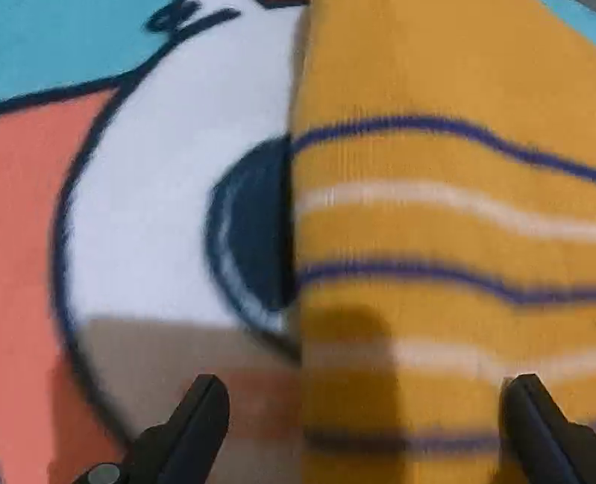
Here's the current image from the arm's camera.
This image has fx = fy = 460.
- Depth comparison between the spot at [154, 237] and the spot at [408, 83]: which is farther?
A) the spot at [408, 83]
B) the spot at [154, 237]
- B
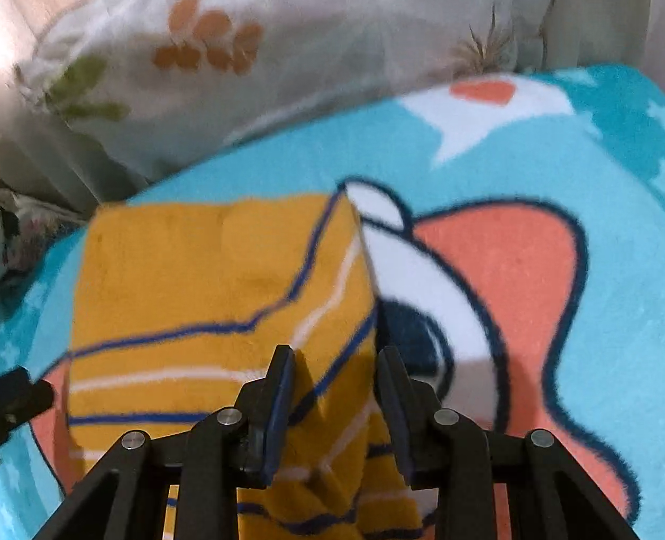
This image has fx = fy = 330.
- Depth comparison between the spot at [480, 330] and the spot at [490, 29]: which is farther?
A) the spot at [480, 330]
B) the spot at [490, 29]
- B
